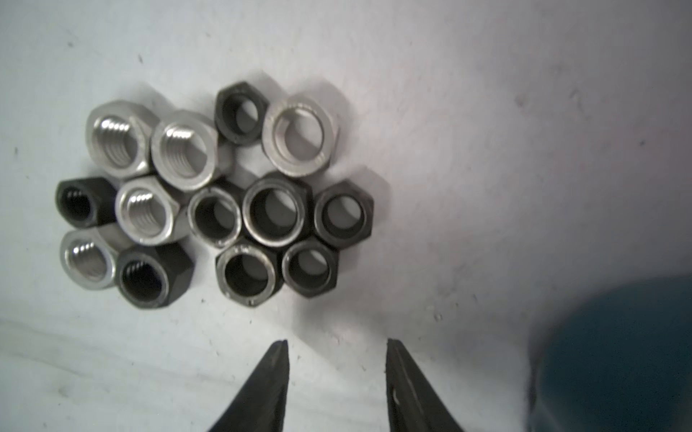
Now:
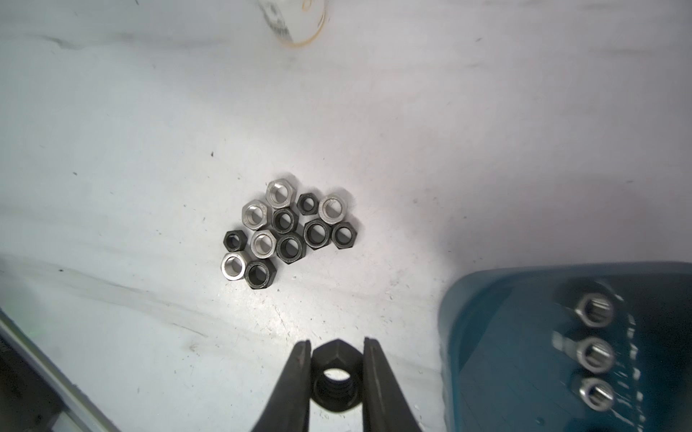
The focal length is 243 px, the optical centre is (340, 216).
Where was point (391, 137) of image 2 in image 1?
out of view
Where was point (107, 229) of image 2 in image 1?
out of view
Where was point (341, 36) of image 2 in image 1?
out of view
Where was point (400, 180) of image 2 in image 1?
[489, 40]
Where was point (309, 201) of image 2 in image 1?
[249, 108]
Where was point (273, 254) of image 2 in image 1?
[173, 235]
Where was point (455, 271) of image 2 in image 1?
[585, 270]
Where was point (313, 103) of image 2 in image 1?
out of view
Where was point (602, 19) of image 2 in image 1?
out of view
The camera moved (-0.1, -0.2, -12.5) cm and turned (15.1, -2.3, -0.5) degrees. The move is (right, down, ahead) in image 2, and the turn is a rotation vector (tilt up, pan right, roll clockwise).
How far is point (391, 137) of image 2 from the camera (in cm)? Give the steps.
Same point in image 1: out of view, so can't triangulate
Depth by eye: about 21.6 cm
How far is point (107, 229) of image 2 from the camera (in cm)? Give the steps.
Same point in image 1: out of view, so can't triangulate
Depth by eye: about 24.6 cm
